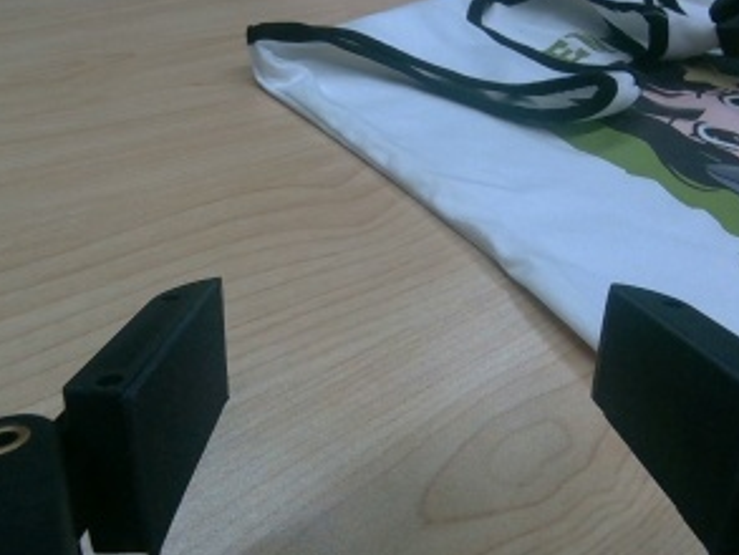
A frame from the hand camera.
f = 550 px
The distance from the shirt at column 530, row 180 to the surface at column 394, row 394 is 0.113 metres.
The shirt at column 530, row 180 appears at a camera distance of 0.214 metres.
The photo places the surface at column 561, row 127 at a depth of 0.246 metres.
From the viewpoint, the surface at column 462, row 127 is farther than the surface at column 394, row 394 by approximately 0.098 metres.
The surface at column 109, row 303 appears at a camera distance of 0.161 metres.
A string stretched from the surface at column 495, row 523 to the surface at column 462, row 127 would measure 0.171 metres.
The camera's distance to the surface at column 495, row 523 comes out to 0.121 metres.
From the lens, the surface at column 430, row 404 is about 0.142 metres away.
